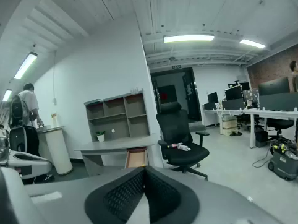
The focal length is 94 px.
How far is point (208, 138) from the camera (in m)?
2.303
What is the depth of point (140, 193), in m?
0.093
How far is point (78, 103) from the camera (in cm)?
140.6
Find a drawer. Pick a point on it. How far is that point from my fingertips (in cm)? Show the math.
Where the fingertips would meet: pixel (139, 165), depth ≈ 10.7 cm
Drawer: pixel (137, 158), depth ≈ 91.1 cm
Ahead = object depth - fingertip depth = 91.1 - 10.7 = 80.4 cm
Right of the fingertips ≈ -7.6 cm
Down from the fingertips ≈ 33.1 cm
Total distance = sqrt(ahead^2 + right^2 + down^2) = sqrt(80.4^2 + (-7.6)^2 + 33.1^2) = 87.3 cm
